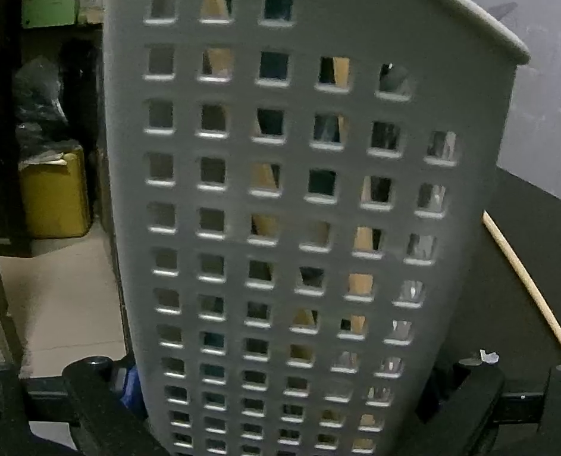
The depth of the perforated grey utensil holder seen at [298, 181] is 0.08 meters.
Of pixel [94, 247] and pixel [322, 363], the one nearer the lens is pixel [322, 363].
From the viewpoint of this photo, the yellow container seen at [55, 196] is 1.63 meters away.
Between pixel [7, 293] and pixel [376, 453], the lens is nearest to pixel [376, 453].
In camera coordinates, pixel [70, 286] has a depth of 1.45 meters.
